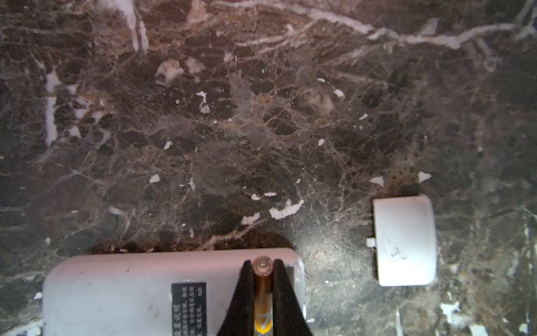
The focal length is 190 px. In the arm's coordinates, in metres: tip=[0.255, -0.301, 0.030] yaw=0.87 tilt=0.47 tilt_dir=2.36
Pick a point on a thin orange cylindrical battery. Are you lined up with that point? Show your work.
Thin orange cylindrical battery: pixel (263, 293)
Going straight down, the gripper lands at: (259, 253)
Gap right in the picture ~ 0.000 m
Gap up in the picture ~ -0.006 m
Picture right, in the arm's axes = (cos(yaw), sin(yaw)) = (cos(0.87), sin(0.87)) = (0.645, 0.764)
Picture up, in the arm's axes = (-sin(yaw), cos(yaw)) = (-0.764, 0.645)
Move = gap right * picture right + gap up * picture up = 0.000 * (0.645, 0.764) + (-0.006) * (-0.764, 0.645) = (0.005, -0.004) m
Goal = tip + move = (0.255, -0.301) + (0.005, -0.004) = (0.260, -0.305) m
Distance to move = sqrt(0.005**2 + (-0.004)**2) = 0.006 m
Lined up (within 0.02 m)? 0.006 < 0.02, so yes
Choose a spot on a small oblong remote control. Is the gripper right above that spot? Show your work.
Small oblong remote control: pixel (131, 290)
Going straight down, the gripper lands at: (259, 253)
Gap right in the picture ~ -0.065 m
Gap up in the picture ~ -0.009 m
Picture right, in the arm's axes = (cos(yaw), sin(yaw)) = (cos(0.87), sin(0.87)) = (0.645, 0.764)
Picture up, in the arm's axes = (-sin(yaw), cos(yaw)) = (-0.764, 0.645)
Move = gap right * picture right + gap up * picture up = -0.065 * (0.645, 0.764) + (-0.009) * (-0.764, 0.645) = (-0.035, -0.055) m
Goal = tip + move = (0.255, -0.301) + (-0.035, -0.055) = (0.220, -0.356) m
Distance to move = sqrt((-0.035)**2 + (-0.055)**2) = 0.065 m
Lined up (within 0.02 m)? 0.065 >= 0.02, so no
